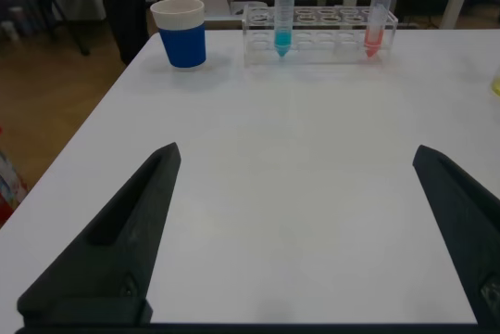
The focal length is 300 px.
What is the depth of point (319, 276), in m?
0.234
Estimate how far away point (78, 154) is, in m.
0.336
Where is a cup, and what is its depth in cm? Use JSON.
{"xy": [179, 14], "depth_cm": 40.9}
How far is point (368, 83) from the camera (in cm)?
45.5
